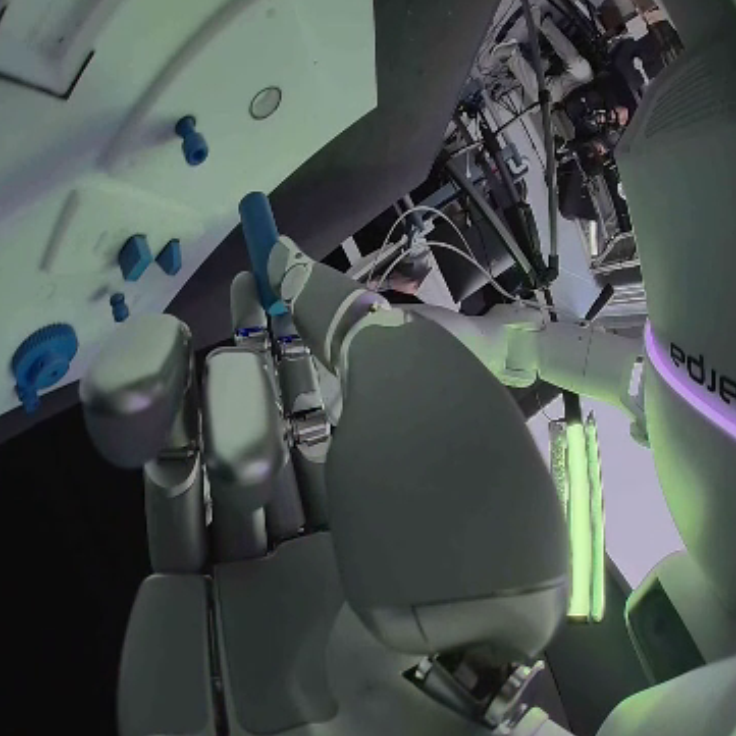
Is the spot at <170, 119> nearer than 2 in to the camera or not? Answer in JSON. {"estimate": false}
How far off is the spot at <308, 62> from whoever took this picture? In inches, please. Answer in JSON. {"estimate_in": 5.1}
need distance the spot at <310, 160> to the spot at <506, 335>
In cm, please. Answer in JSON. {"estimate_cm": 38.0}
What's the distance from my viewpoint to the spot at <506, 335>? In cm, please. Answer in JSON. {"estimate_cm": 44.4}
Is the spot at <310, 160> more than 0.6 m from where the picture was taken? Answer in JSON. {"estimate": false}
